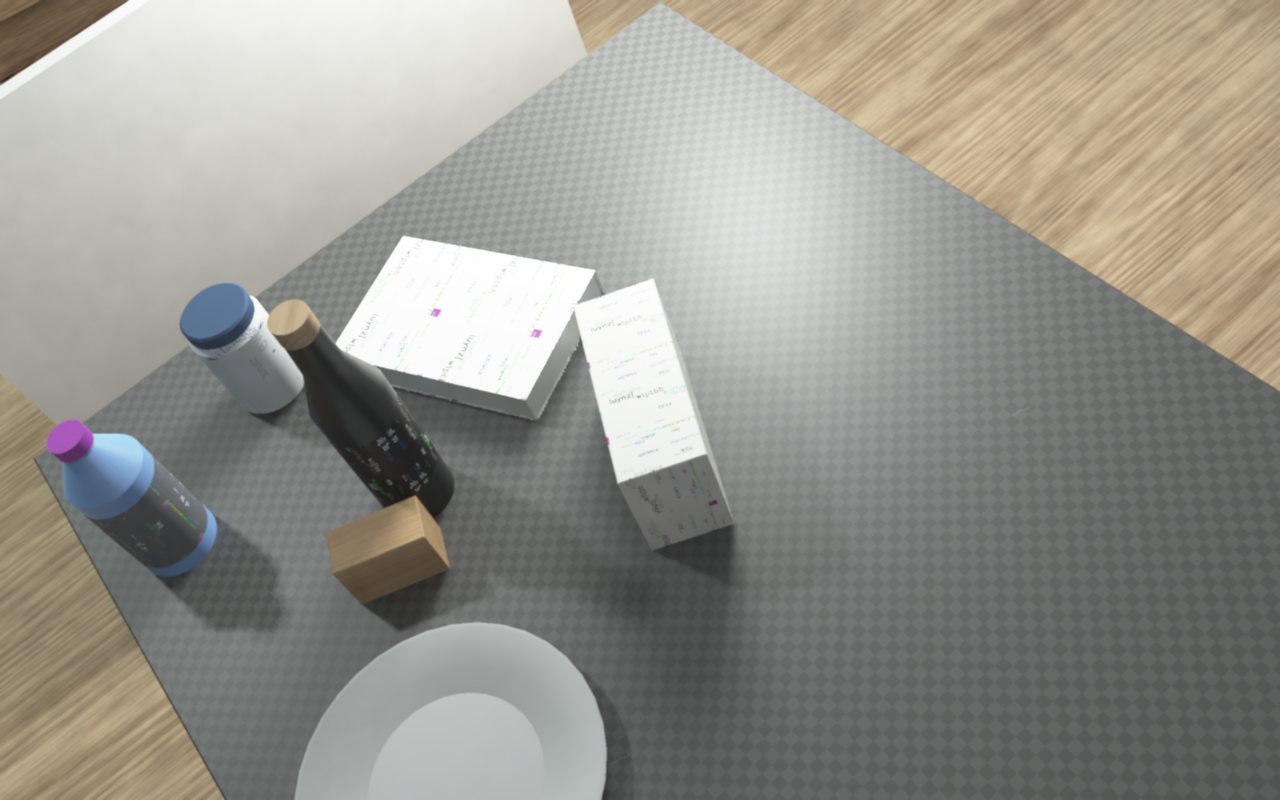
In this image, the depth of the spot at (126, 445) is roughly 99.7 centimeters.
Taking depth into account, the book @ (471, 325) and the block @ (387, 550) are 22.5 centimeters apart.
Between the book @ (471, 325) and the bottle @ (362, 415), the lens is nearest to the bottle.
The difference in camera distance, the spot at (43, 22) minus the spot at (71, 375), is 81.2 centimeters.
Looking through the camera, the spot at (1213, 683) is about 81.6 centimeters away.
